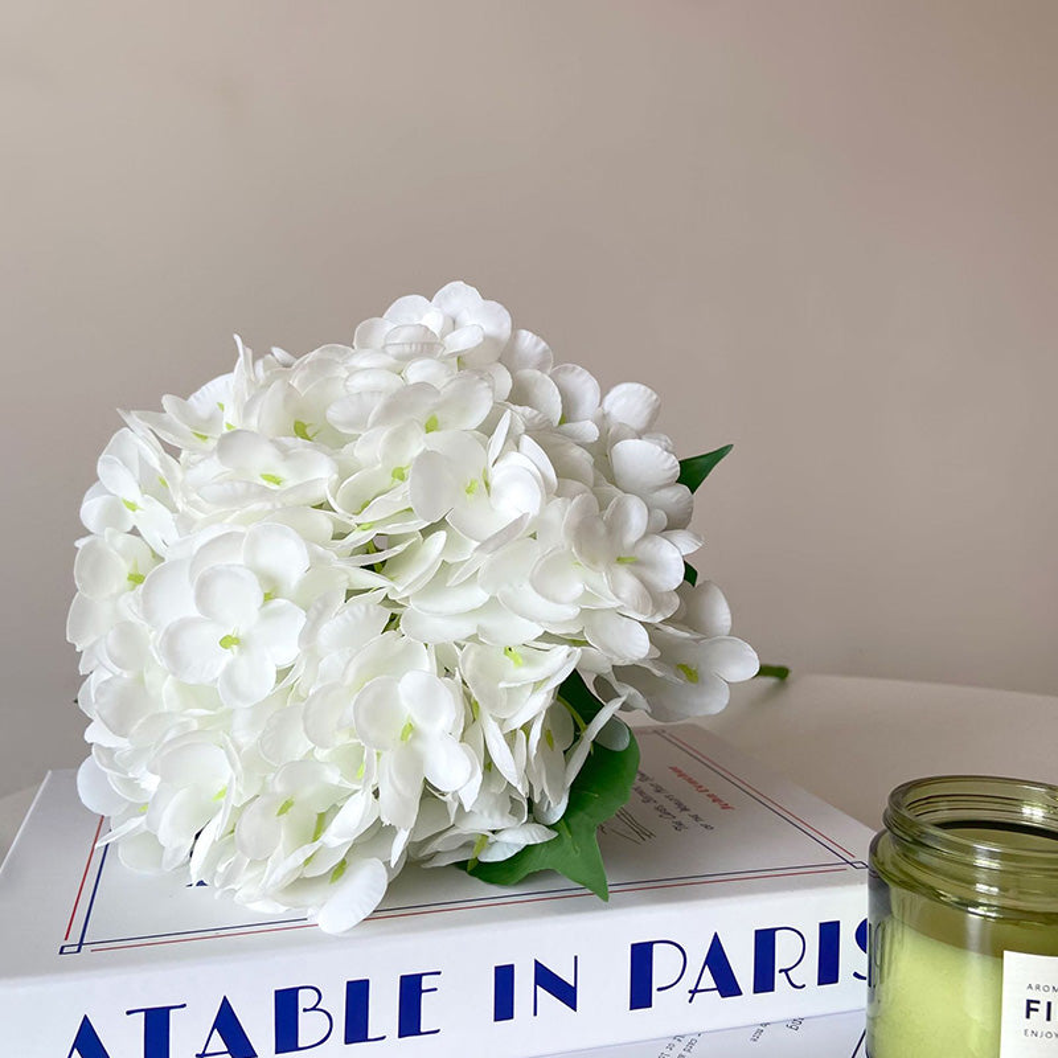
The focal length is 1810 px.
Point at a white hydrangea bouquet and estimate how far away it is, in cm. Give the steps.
Position in the image: (385, 611)
Endpoints: (89, 738), (724, 452)
Span in the image = √((724 − 89)² + (738 − 452)²) = 696 px
True span ≈ 18.8 cm
Depth = focal length × true span ÷ span in the image = 1810 × 18.8 ÷ 696 = 48.9 cm
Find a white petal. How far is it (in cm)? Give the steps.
Position in the image: (400, 787)
Endpoints: (398, 827), (401, 746)
Span in the image = √((401 − 398)² + (827 − 746)²) = 81 px
True span ≈ 2.1 cm
Depth = focal length × true span ÷ span in the image = 1810 × 2.1 ÷ 81 = 46.9 cm
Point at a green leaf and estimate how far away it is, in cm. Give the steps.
Position in the image: (575, 823)
Endpoints: (512, 884), (636, 743)
Span in the image = √((636 − 512)² + (884 − 743)²) = 188 px
True span ≈ 5.2 cm
Depth = focal length × true span ÷ span in the image = 1810 × 5.2 ÷ 188 = 50.1 cm
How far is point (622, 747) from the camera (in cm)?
51.1
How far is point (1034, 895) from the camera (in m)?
0.440
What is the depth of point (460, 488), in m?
0.482
